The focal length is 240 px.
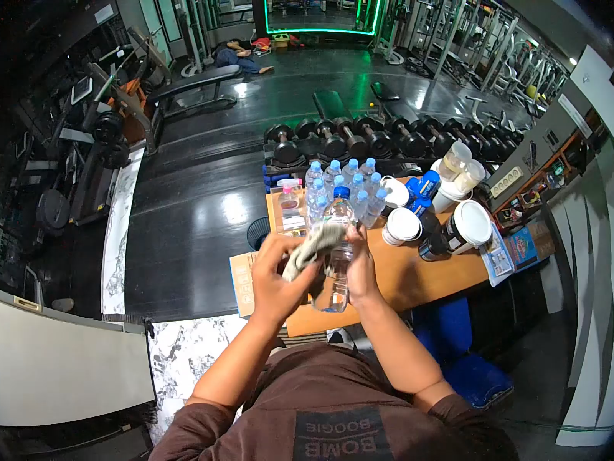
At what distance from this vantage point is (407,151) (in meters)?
1.07

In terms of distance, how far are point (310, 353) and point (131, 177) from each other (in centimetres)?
256.6

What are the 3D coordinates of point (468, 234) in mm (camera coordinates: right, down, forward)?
(629, 7, 764)

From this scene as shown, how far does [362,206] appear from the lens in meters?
0.81

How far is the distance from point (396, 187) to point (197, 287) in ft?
4.90

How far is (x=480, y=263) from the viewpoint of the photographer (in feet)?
2.99

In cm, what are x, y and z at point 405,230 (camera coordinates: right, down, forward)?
(37.0, -0.1, 82.9)

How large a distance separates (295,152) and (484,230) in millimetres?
864

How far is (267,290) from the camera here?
0.32m

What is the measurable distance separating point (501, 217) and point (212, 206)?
2.06 m

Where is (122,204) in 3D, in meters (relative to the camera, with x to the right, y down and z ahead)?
(-1.889, -0.296, 1.858)

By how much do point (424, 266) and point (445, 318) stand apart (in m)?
0.43

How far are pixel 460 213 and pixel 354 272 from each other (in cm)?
70.0

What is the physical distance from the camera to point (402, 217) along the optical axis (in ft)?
2.75

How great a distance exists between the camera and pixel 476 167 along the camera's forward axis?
0.70 metres

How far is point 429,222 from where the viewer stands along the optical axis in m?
1.09

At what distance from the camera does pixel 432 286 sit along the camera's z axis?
847 millimetres

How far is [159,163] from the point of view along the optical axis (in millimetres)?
2026
